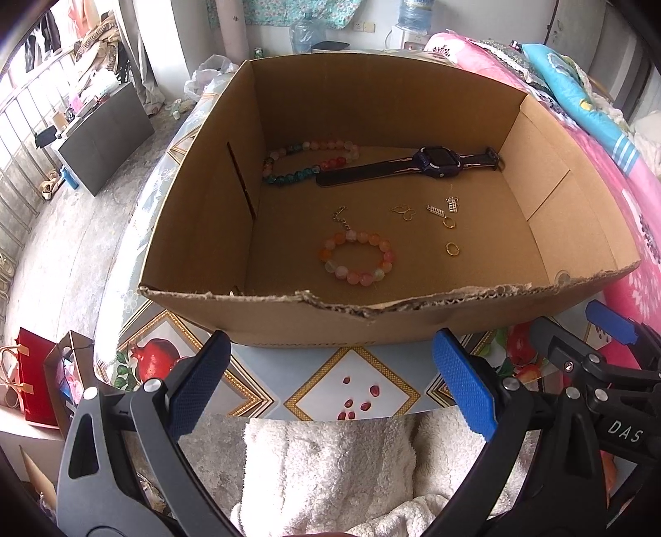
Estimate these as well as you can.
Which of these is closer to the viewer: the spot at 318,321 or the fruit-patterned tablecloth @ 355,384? the spot at 318,321
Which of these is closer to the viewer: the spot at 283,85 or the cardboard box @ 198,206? the cardboard box @ 198,206
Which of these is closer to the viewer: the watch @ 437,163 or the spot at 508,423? the spot at 508,423
